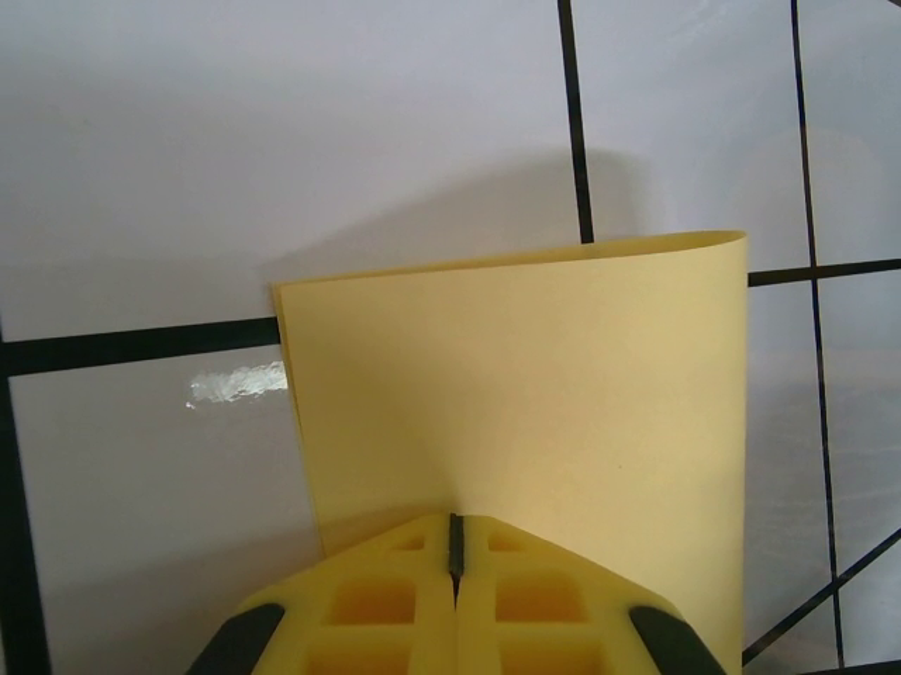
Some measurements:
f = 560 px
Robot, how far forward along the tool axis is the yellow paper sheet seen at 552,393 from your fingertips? Approx. 0.7 in.
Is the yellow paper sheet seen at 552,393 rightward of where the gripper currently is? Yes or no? Yes.
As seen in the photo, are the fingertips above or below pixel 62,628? Above.
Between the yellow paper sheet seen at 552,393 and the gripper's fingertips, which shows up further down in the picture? The gripper's fingertips.
